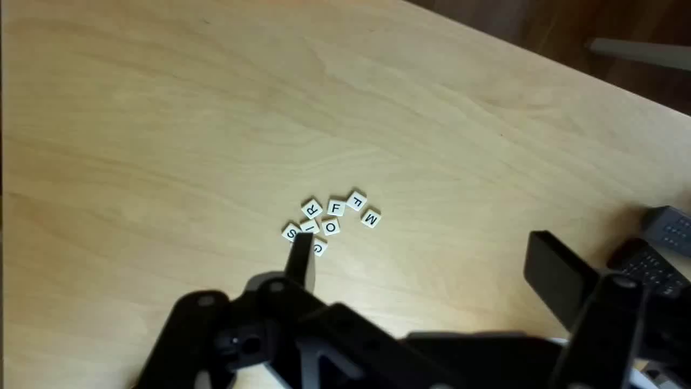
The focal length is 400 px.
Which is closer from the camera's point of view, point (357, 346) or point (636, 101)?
point (357, 346)

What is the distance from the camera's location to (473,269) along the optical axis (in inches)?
20.34

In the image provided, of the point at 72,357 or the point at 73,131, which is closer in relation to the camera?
the point at 73,131

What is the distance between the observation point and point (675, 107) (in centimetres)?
129.4

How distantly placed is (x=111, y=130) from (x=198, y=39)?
0.135 m

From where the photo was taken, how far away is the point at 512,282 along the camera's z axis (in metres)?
0.530

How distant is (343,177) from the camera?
451mm

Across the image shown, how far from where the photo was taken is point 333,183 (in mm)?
453

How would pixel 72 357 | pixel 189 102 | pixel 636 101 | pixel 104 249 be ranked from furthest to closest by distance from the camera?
pixel 72 357 → pixel 104 249 → pixel 636 101 → pixel 189 102

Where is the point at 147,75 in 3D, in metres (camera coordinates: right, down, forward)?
(-0.198, -0.120, 0.391)

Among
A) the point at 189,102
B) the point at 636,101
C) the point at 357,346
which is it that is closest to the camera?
the point at 357,346

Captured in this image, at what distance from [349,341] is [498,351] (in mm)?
35

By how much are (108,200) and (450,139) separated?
388 millimetres

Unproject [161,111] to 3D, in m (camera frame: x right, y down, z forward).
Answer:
(-0.192, -0.088, 0.407)

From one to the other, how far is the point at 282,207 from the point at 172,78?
0.176 meters

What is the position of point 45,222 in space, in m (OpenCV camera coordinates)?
(-0.345, 0.029, 0.451)

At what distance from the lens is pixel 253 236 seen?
475 mm

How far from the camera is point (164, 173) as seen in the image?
435 millimetres

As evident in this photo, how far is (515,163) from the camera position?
1.496 ft

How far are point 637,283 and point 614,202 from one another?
43.9cm

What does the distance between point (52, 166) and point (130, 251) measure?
0.123 m

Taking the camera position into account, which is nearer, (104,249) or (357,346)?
(357,346)

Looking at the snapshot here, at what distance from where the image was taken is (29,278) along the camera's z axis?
18.97 inches
